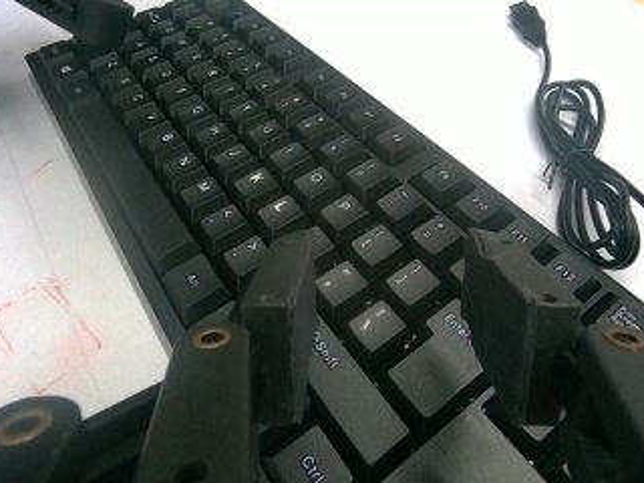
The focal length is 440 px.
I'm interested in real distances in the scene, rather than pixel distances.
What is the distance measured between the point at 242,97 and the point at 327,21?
11.9 cm

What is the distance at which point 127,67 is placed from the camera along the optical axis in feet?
0.78

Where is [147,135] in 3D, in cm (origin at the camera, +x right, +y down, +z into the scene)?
(-7.6, -4.7, 19.8)

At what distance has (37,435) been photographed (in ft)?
0.18

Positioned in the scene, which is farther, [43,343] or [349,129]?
[349,129]

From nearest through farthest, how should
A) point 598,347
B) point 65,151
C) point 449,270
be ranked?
point 598,347 → point 449,270 → point 65,151

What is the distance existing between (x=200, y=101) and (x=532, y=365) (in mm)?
190

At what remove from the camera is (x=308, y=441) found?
4.57 inches

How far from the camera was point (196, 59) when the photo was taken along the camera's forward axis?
0.23 meters

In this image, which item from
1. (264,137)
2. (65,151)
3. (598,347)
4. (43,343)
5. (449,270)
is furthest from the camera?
(65,151)

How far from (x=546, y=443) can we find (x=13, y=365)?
6.77 inches

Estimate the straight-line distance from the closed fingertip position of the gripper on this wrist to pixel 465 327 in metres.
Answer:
0.04

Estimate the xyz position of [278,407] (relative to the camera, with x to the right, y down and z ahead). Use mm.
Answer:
(-7, 29, 77)

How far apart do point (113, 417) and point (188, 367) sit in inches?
0.48

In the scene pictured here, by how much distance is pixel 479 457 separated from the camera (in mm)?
112

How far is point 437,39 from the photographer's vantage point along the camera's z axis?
272 millimetres

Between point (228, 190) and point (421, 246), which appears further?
point (228, 190)

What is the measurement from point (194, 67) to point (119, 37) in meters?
0.04

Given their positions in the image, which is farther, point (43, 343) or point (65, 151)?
point (65, 151)

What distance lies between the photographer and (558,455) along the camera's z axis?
4.29 inches

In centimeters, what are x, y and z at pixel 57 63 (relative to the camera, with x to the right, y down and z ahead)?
(-14.1, -9.6, 24.3)

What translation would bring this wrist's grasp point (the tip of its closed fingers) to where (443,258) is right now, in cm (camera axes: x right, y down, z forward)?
(2.5, -0.1, 3.6)

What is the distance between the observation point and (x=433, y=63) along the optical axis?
0.26 m

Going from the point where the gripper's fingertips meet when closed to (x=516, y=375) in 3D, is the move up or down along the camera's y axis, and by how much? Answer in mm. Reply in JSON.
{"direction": "down", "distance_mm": 17}

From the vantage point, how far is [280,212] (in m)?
0.16

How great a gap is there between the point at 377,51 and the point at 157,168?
15.5 centimetres

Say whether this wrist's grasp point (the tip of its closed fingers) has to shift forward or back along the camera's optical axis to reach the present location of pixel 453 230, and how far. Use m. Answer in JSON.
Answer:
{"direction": "forward", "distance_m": 0.040}
